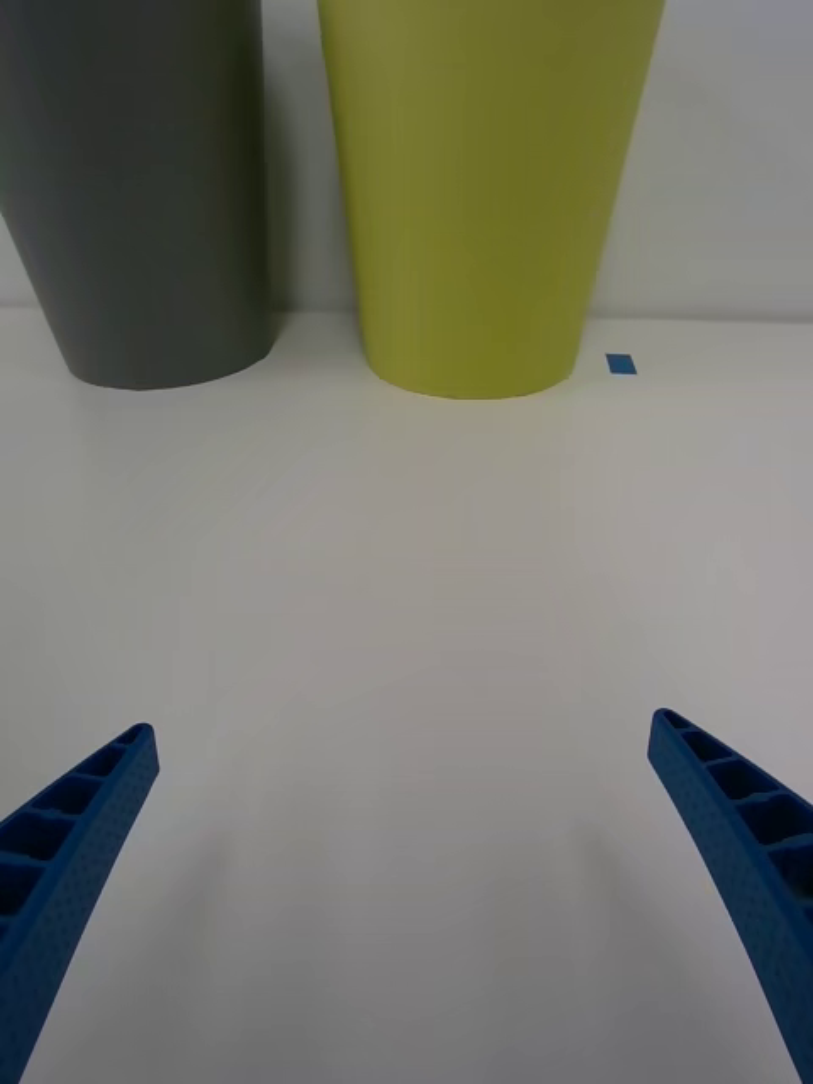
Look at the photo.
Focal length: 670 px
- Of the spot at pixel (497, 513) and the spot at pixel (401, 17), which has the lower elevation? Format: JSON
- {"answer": "spot at pixel (497, 513)"}
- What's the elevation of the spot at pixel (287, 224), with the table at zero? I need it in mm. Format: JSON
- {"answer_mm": 73}
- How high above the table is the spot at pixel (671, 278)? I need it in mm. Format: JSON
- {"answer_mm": 34}
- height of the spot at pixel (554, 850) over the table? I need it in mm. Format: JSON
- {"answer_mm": 0}
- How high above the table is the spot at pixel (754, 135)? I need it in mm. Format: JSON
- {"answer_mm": 138}
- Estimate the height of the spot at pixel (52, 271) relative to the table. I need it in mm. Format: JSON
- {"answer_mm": 81}
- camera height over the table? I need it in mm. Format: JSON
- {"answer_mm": 192}
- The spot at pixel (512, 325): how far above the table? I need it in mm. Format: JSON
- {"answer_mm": 51}
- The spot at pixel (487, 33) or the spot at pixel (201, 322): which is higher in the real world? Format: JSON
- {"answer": "spot at pixel (487, 33)"}
